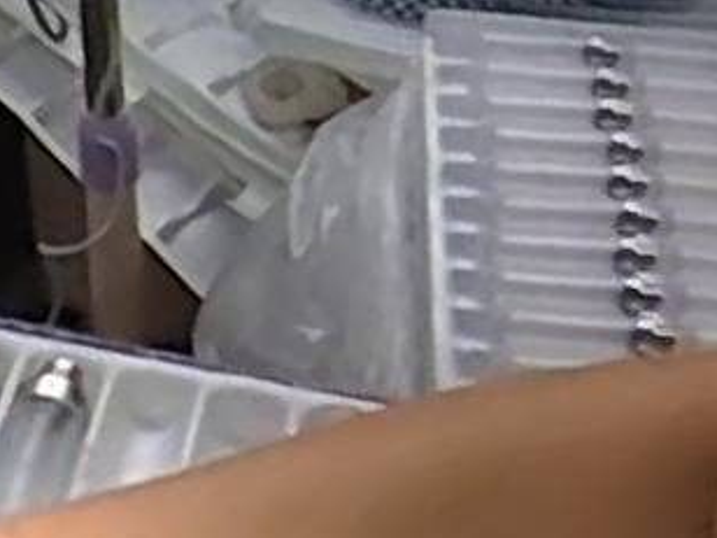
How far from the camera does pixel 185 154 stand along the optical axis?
115.4cm

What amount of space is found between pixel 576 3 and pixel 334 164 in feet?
1.03

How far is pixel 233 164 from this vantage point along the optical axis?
1.14 m

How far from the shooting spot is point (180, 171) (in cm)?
115.7

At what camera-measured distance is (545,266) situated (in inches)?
33.18

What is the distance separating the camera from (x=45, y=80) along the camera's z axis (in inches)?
46.59

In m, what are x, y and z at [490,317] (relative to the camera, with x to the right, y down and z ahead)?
(0.061, 0.023, 0.815)

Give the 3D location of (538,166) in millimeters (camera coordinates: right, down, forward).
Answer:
(91, -52, 897)

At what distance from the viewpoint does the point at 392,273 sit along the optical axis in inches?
35.49

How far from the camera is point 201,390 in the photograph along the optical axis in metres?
0.49

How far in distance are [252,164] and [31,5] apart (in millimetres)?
223

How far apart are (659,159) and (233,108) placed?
33.6 cm

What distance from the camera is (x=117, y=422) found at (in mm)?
487

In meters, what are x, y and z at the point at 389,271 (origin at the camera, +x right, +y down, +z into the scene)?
(0.016, 0.001, 0.901)

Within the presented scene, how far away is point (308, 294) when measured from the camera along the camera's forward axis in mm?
864

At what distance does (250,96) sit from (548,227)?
341 mm

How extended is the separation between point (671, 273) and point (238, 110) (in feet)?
1.27
